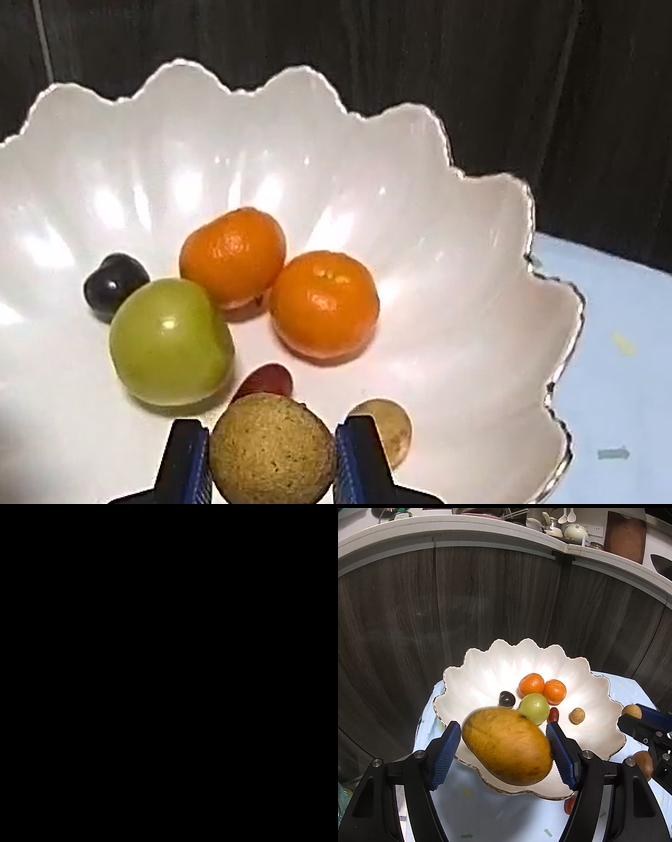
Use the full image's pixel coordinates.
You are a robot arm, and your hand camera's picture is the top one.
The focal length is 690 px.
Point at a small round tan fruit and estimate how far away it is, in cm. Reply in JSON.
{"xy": [272, 456], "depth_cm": 10.8}
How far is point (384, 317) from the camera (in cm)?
29.7
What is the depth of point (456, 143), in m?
0.605
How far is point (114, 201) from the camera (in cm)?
33.0
